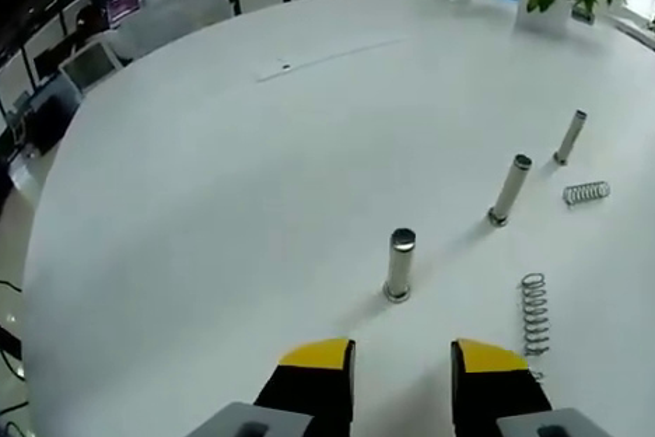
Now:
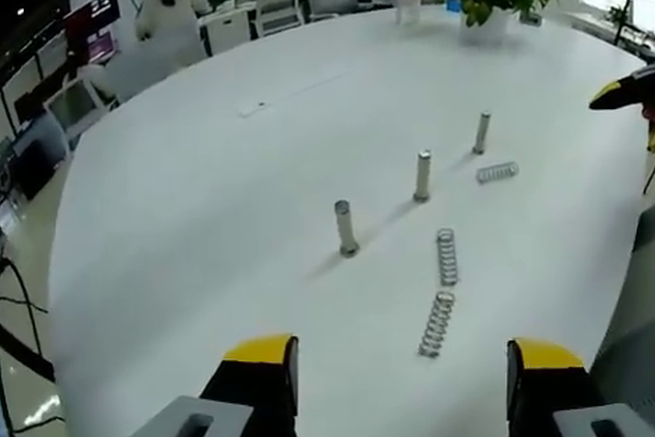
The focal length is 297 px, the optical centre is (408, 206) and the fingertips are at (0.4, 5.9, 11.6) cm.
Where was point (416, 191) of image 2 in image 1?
[493, 209]
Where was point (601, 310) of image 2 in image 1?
out of view
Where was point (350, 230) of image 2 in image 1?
[408, 267]
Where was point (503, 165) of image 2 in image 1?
[592, 185]
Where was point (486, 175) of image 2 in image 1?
[574, 196]
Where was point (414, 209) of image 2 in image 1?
[489, 233]
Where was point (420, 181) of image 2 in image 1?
[504, 197]
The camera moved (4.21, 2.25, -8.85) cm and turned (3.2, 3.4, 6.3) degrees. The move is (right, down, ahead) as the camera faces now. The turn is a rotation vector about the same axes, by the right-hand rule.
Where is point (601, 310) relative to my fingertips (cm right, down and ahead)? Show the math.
Same point in image 1: out of view, so can't triangulate
Depth by eye: about 21.8 cm
Right of the camera: about 17.6 cm
Down from the camera: about 9.5 cm
From the fingertips = (right, down, depth) - fingertips = (17.6, 9.5, 21.8) - (0.4, 5.9, 11.6) = (17.2, 3.6, 10.2) cm
If I closed now, would that point be between the fingertips? no
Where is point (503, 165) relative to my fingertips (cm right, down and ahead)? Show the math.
Same point in image 1: (592, 185)
Lens distortion: too large to triangulate
Depth by eye: about 33.4 cm
Right of the camera: about 11.1 cm
Down from the camera: about -4.8 cm
From the fingertips = (right, down, depth) - fingertips = (11.1, -4.8, 33.4) - (0.4, 5.9, 11.6) = (10.7, -10.7, 21.8) cm
If I closed now, would that point be between the fingertips? no
